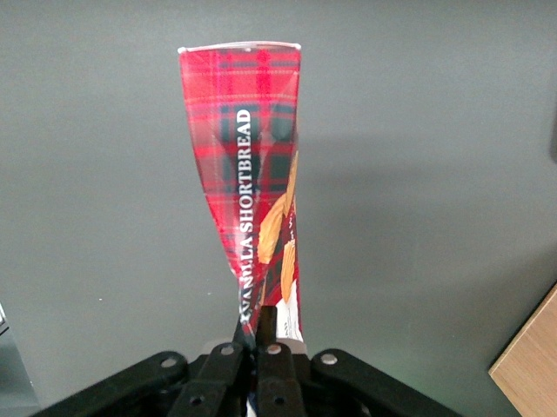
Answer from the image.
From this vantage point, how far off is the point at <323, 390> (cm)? 10.5
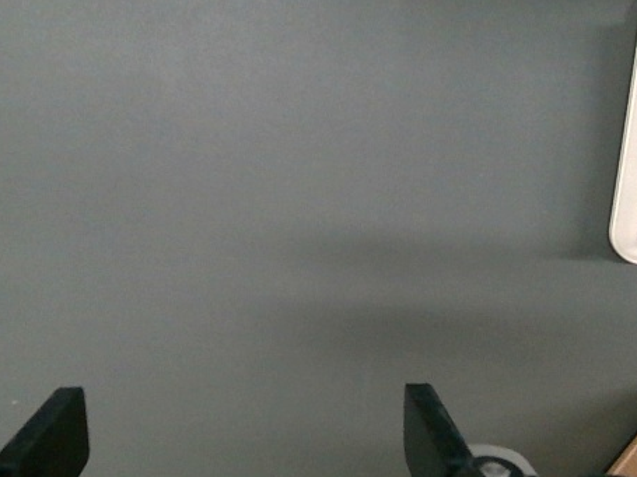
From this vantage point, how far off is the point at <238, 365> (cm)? 57.5
